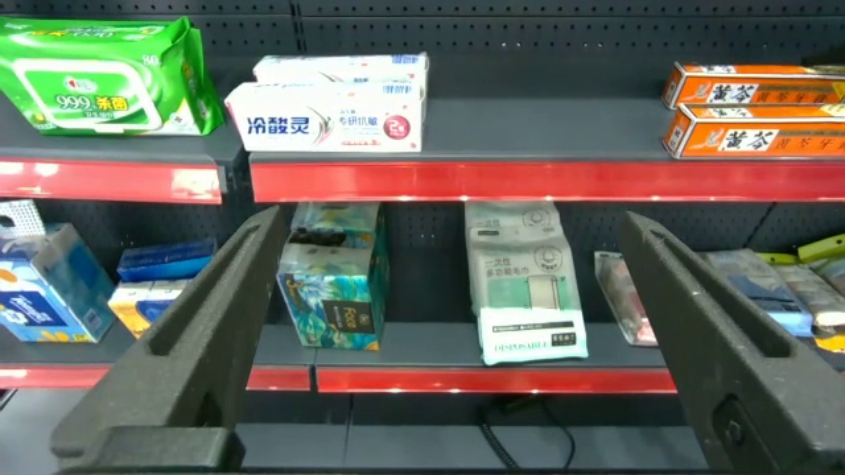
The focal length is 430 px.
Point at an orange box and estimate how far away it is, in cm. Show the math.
Position in the image: (729, 132)
Endpoints: (753, 106), (753, 157)
Apparent size = 157 − 106 = 51 px
Real size ≈ 5.0 cm
Depth = focal length × real size ÷ apparent size = 430 × 5.0 ÷ 51 = 42.2 cm
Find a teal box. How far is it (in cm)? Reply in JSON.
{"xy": [57, 288], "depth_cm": 68.2}
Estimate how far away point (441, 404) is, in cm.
103.1
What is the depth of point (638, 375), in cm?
70.7
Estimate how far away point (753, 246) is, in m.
0.895
